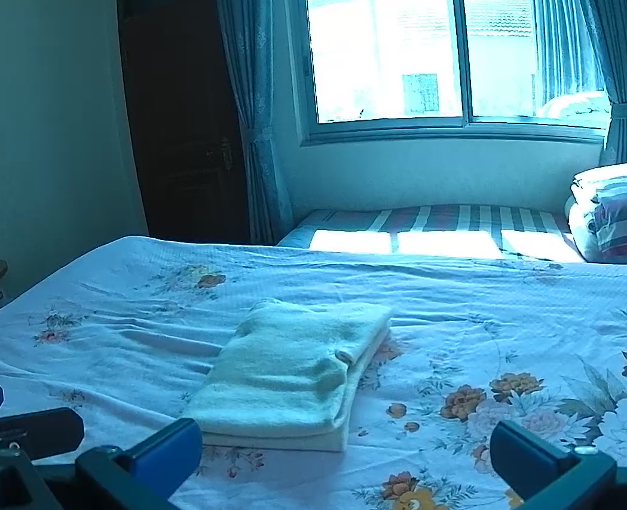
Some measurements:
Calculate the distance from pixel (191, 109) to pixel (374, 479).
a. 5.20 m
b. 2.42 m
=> b
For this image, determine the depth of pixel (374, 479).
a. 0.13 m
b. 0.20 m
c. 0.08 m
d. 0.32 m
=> d
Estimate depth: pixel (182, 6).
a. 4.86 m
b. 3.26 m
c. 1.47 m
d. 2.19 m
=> d
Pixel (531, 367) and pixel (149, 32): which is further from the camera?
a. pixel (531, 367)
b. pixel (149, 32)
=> b
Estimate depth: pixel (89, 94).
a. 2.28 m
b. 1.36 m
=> a
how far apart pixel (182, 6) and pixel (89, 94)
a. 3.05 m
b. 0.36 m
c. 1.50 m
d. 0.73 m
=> d
